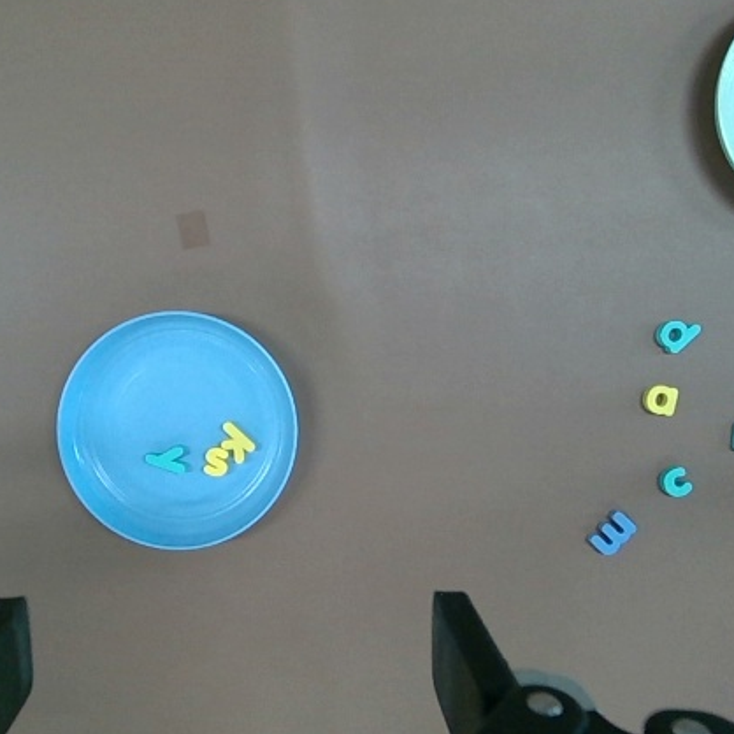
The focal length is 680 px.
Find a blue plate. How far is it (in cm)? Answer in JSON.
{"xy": [176, 413], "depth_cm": 57.7}
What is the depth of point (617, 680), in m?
0.59
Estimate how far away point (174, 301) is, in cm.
57.5
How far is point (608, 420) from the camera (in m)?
0.58
